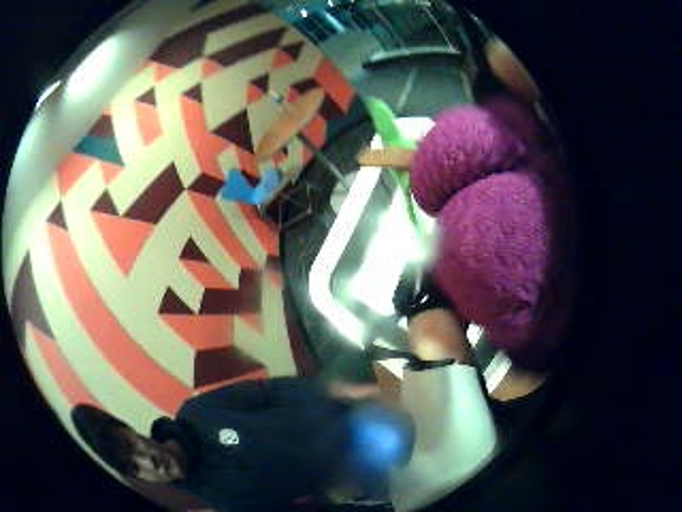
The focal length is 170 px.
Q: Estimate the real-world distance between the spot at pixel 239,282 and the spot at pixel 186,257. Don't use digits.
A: Fifty-one centimetres
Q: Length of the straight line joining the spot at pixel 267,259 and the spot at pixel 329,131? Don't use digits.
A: One hundred ninety-four centimetres
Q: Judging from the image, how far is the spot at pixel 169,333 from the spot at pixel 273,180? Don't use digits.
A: One hundred forty-six centimetres
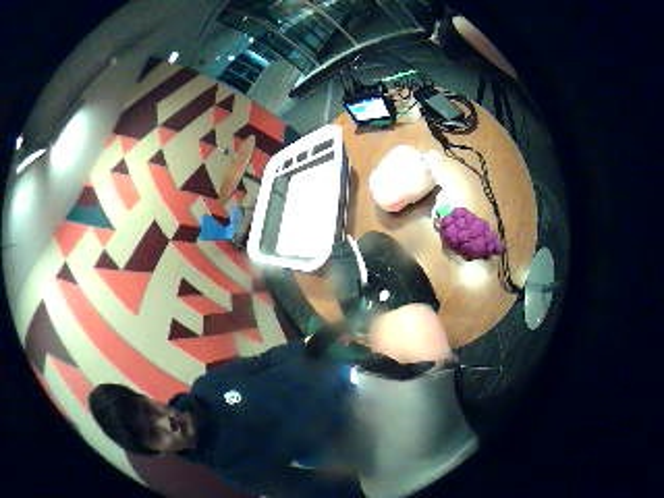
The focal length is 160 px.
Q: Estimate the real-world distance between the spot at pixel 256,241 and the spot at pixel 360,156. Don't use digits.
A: Forty centimetres
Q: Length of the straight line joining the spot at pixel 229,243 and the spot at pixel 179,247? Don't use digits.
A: Seventy-seven centimetres
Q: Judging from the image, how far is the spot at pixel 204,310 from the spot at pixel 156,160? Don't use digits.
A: Two hundred five centimetres
